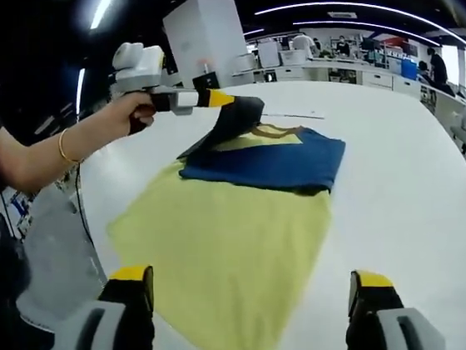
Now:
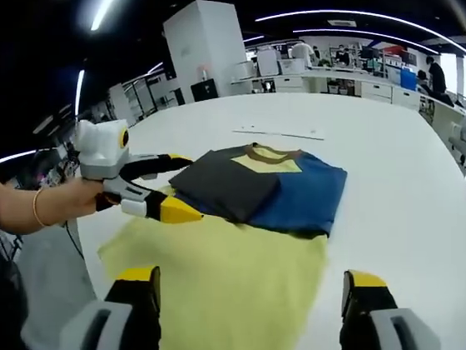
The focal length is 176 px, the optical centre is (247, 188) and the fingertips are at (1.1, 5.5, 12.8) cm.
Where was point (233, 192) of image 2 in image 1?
[239, 160]
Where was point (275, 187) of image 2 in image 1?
[278, 155]
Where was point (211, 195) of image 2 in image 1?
[218, 164]
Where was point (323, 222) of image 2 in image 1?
[324, 181]
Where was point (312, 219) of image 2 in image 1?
[314, 179]
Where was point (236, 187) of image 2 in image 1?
[242, 156]
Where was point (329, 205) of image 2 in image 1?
[329, 168]
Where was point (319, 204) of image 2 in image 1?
[321, 167]
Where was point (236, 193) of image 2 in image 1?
[242, 161]
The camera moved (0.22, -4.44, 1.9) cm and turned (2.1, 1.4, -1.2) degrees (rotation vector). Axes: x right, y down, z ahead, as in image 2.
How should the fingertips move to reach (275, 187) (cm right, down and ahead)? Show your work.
Match in image 1: (278, 155)
Lens distortion: small
Without the rotation = (278, 155) rotated by (-2.1, -1.4, 1.2) degrees = (274, 162)
Shift in y = 162 - 187 = -25 px
Pixels from centre = 162 - 188 = -26 px
Depth = (focal length * move down - pixels from centre * move ahead) / shift = (176 * (-4.44) - (-26) * 1.9) / (-25) = (-781.44 - (-49.4)) / (-25) = -732.04 / (-25) = 29.3 cm
Right of the camera = (x - centre x) * depth / focal length = (275 - 247) * 29.3 / 176 = 4.7 cm
Down from the camera = (y - centre y) * depth / focal length = (187 - 188) * 29.3 / 176 = -0.2 cm
From the fingertips = (right, down, depth) - fingertips = (4.7, -0.2, 29.3) - (1.1, 5.5, 12.8) = (3.6, -5.7, 16.5) cm
If I closed now, would that point be between the fingertips? no
